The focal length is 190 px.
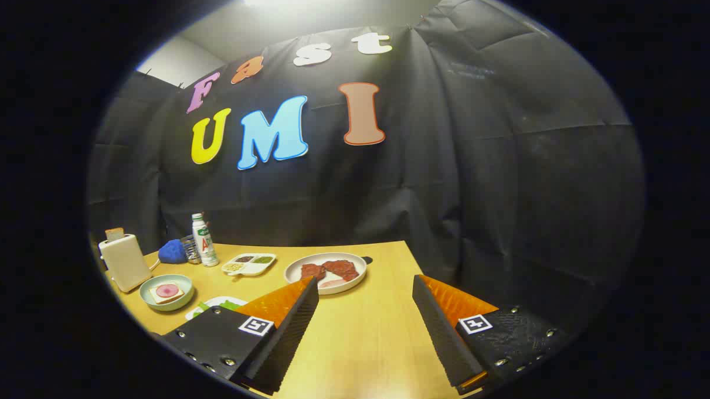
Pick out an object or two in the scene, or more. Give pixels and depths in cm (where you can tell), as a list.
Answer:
- bowl [166, 292]
- toaster [126, 261]
- white tray [190, 314]
- little divided condiment dish [248, 264]: 49.1 cm
- white bottle [204, 240]
- slice [114, 234]

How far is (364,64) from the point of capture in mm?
620

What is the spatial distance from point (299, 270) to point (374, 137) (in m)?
0.558

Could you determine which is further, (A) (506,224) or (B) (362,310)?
(A) (506,224)

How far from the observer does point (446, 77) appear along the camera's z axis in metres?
0.529

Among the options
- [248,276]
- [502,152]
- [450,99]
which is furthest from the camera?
[450,99]

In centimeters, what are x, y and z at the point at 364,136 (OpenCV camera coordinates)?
(3.2, -26.3, 65.6)

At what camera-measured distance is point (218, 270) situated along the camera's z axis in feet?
1.469

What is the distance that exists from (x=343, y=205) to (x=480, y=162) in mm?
523

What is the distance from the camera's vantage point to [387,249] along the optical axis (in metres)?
0.579

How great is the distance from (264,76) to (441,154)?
37.22 inches

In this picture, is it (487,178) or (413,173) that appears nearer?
(487,178)

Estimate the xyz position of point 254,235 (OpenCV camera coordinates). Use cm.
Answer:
(-44.2, 18.1, 73.1)

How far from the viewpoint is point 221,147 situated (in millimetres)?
710

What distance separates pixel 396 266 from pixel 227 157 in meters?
0.860

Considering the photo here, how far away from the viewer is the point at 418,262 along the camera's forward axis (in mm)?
667

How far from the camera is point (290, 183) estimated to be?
693 mm

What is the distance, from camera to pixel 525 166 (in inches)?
16.99
